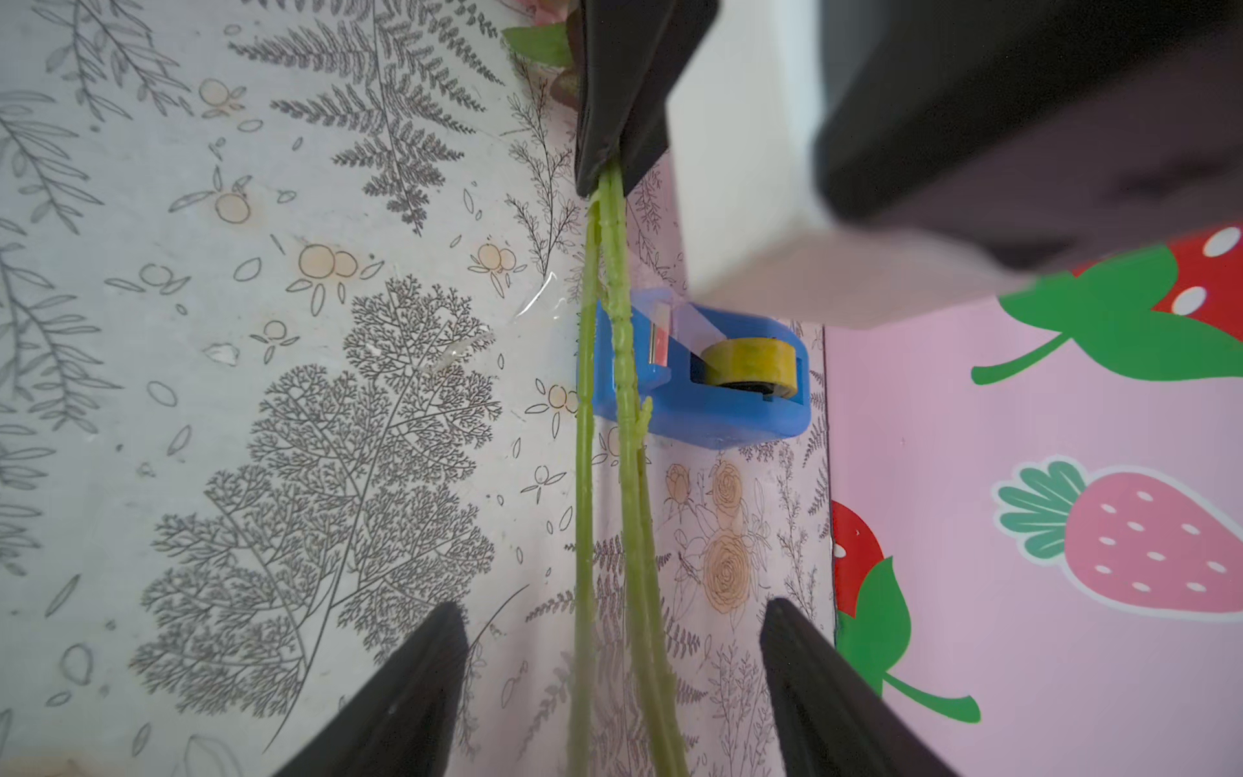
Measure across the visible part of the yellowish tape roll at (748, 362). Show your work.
Physical size: about 4.3 cm
Edges: (702, 354), (797, 371)
Size in the image = sqrt((797 - 702)^2 + (371 - 354)^2) = 97 px
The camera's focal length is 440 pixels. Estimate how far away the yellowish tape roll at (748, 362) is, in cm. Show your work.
Distance from the camera = focal length * physical size / size in the image = 440 * 4.3 / 97 = 19.5 cm
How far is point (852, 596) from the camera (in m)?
0.33
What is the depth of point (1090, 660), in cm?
23.3
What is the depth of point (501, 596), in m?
0.16
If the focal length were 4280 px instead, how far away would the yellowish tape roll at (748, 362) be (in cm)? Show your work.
Distance from the camera = focal length * physical size / size in the image = 4280 * 4.3 / 97 = 189.7 cm
